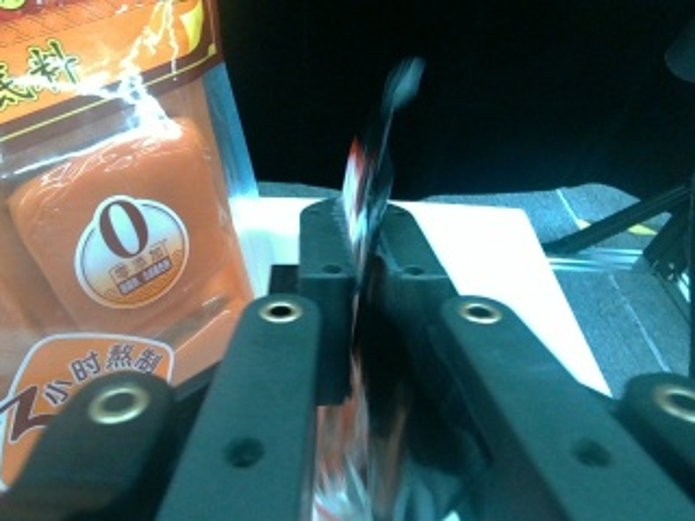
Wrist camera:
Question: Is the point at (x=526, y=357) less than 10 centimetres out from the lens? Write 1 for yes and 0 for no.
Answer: 1

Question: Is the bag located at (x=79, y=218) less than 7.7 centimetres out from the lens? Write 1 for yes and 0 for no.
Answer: 0

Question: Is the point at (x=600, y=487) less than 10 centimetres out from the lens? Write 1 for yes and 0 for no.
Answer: 1

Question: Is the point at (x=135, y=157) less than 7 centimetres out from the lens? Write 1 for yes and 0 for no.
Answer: 0

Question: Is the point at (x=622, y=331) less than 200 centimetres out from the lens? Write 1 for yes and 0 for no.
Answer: 1

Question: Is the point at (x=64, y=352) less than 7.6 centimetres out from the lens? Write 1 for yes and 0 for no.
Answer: 0

